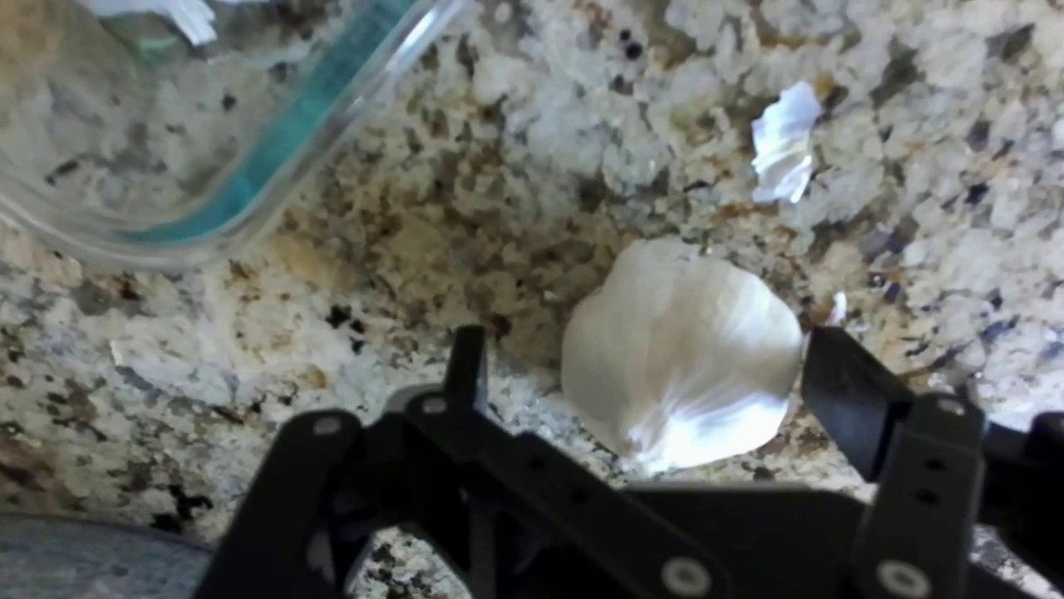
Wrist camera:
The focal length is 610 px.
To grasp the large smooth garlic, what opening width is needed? 5.7 centimetres
